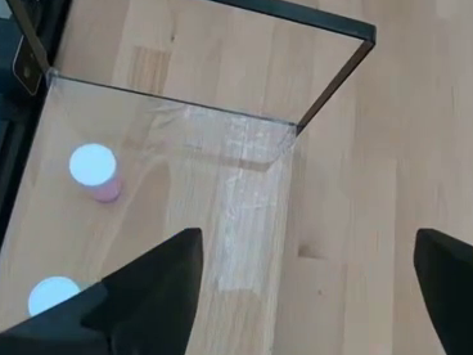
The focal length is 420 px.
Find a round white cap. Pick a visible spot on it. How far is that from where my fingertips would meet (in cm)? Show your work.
Where the fingertips would meet: at (306, 252), depth ≈ 10.9 cm
Round white cap: at (93, 163), depth ≈ 24.9 cm
Forward = object depth − fingertip depth = 24.9 − 10.9 = 14.0 cm
Right of the fingertips ≈ -11.3 cm
Down from the fingertips ≈ -2.9 cm
Straight-line distance = √(forward² + right² + down²) = √(14.0² + (-11.3)² + (-2.9)²) = 18.2 cm
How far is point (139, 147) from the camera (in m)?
0.32
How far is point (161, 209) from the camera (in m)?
0.31
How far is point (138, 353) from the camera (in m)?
0.07
